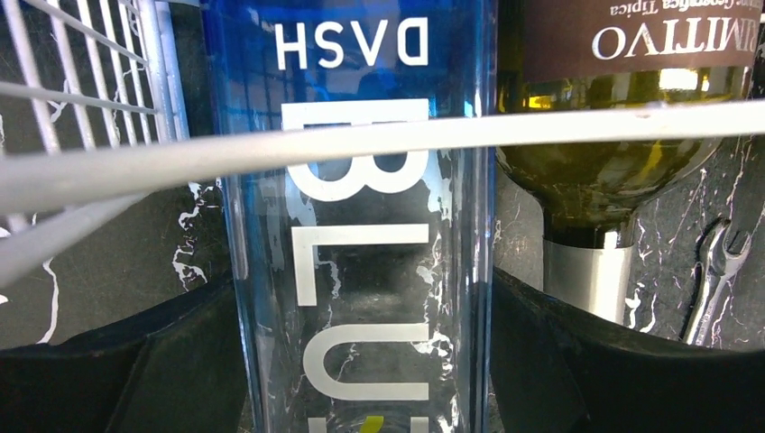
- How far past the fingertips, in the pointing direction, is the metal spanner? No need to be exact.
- Depth-wise, along the approach, the metal spanner lies in front of the fingers by 5 centimeters.
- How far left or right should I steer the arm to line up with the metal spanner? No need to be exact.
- Compared with the fingertips, the metal spanner sits off to the side by 21 centimeters to the right.
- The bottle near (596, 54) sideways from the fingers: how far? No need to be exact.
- To line the gripper up with the bottle near (596, 54), it needs to move 6 centimeters to the right.
